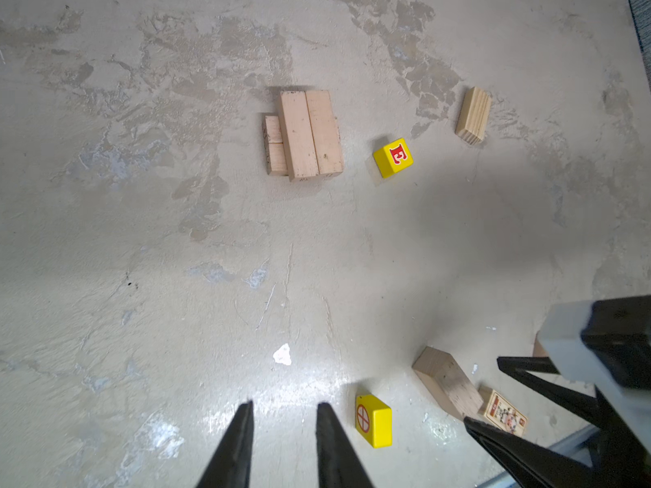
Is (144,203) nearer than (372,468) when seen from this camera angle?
Yes

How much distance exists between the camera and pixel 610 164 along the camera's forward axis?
1.619 ft

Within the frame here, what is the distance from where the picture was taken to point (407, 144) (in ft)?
1.08

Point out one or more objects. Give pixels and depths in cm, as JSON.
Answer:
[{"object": "low tower", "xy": [308, 135], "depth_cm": 24.6}]

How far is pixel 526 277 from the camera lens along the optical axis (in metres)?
0.39

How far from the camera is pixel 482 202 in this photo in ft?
1.22

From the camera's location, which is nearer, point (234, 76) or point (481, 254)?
point (234, 76)

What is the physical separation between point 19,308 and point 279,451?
0.757 feet

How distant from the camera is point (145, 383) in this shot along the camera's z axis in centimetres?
20.0

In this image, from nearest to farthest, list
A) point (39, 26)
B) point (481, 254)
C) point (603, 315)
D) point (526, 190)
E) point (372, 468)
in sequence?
point (603, 315) < point (39, 26) < point (372, 468) < point (481, 254) < point (526, 190)

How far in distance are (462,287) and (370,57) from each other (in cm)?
26.9

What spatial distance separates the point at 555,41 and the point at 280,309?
567 mm

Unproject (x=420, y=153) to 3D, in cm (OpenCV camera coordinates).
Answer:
(10.7, -10.0, 33.7)

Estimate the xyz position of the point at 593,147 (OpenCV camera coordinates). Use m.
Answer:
(0.400, -0.140, 0.479)

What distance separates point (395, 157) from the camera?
0.30 meters

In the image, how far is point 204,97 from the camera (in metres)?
0.24

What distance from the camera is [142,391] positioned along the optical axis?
199 millimetres

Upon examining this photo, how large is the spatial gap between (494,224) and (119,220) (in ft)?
1.36
